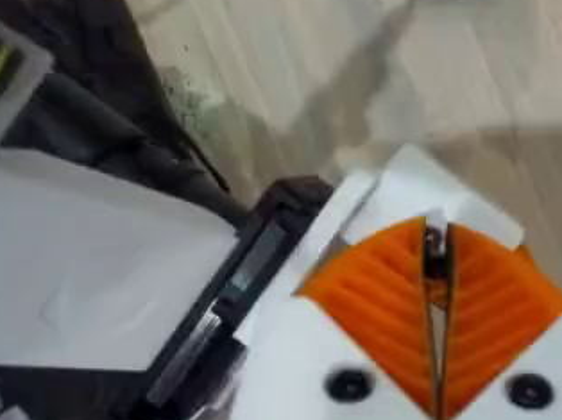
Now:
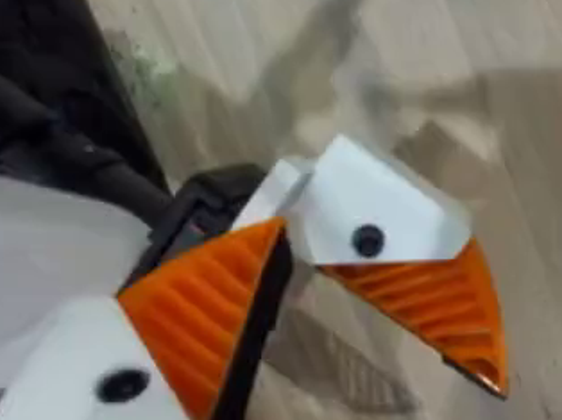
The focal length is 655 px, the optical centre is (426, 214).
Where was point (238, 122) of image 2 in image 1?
[282, 151]
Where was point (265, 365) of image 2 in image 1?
hidden
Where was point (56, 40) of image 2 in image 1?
[115, 77]
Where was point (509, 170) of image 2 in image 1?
[536, 191]
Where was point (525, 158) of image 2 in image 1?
[551, 180]
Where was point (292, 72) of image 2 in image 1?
[333, 104]
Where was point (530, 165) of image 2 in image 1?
[556, 186]
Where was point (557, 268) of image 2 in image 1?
out of view
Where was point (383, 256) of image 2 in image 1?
moved
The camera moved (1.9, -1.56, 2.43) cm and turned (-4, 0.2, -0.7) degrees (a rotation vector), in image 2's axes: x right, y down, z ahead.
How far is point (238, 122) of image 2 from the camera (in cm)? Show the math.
Match in image 1: (282, 151)
Lens distortion: small
Corrected for the turn = (282, 151) rotated by (4, -0.2, 0.7) degrees = (279, 103)
Disparity in x = 279 − 238 = 41 px
Pixels from centre = 279 − 426 = -147 px
Depth = (focal length × move right − pixels from centre × move ahead) / disparity = (655 × 1.9 − (-147) × 2.43) / 41 = (1244.5 − (-357.21)) / 41 = 1601.71 / 41 = 39.1 cm
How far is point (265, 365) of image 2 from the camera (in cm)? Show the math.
Match in image 1: hidden, so can't triangulate
Estimated depth ≈ 41.7 cm
